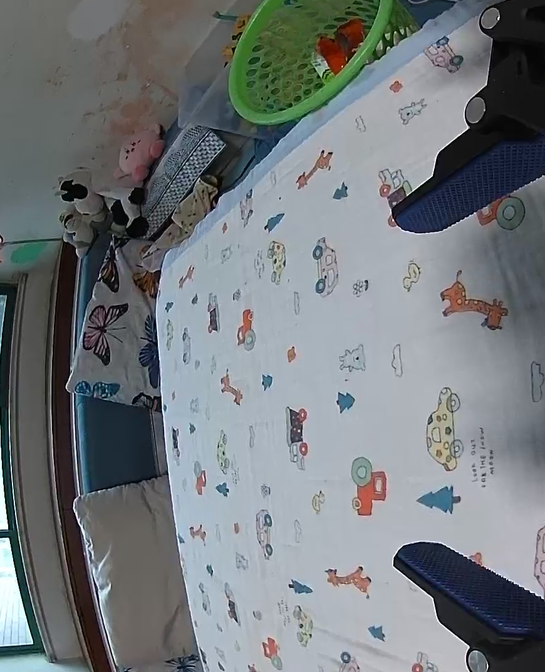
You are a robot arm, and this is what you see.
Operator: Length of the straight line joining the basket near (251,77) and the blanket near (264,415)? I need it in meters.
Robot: Approx. 0.462 metres
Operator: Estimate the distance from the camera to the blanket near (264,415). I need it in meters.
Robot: Approx. 0.381 metres
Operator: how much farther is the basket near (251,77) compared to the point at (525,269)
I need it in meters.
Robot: Approx. 0.274 metres
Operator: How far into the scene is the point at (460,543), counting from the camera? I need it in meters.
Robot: Approx. 0.197 metres
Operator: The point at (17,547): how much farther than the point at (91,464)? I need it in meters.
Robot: Approx. 0.315 metres
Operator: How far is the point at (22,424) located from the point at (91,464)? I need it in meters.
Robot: Approx. 0.796 metres
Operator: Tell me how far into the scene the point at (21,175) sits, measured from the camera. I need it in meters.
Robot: Approx. 1.185 metres
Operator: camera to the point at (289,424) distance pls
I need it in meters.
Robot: Approx. 0.349 metres
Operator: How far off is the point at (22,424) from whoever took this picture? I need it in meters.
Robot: Approx. 1.594 metres
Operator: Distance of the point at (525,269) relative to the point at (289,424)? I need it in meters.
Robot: Approx. 0.242 metres
